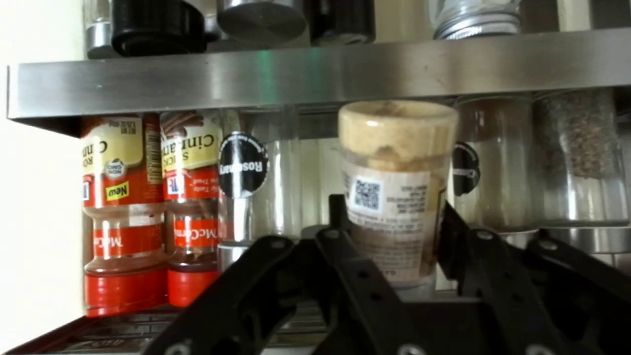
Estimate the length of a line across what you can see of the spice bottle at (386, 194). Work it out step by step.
Real size ≈ 3.7 cm
Edges: (345, 189), (443, 201)
Apparent size = √((443 − 345)² + (201 − 189)²) = 99 px
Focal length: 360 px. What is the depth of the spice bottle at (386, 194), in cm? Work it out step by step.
Distance = focal length × real size / apparent size = 360 × 3.7 / 99 = 13.5 cm
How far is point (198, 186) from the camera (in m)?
0.192
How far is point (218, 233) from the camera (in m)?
0.182
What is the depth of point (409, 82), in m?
0.154
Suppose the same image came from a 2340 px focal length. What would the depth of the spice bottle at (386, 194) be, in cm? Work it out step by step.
Distance = focal length × real size / apparent size = 2340 × 3.7 / 99 = 87.5 cm
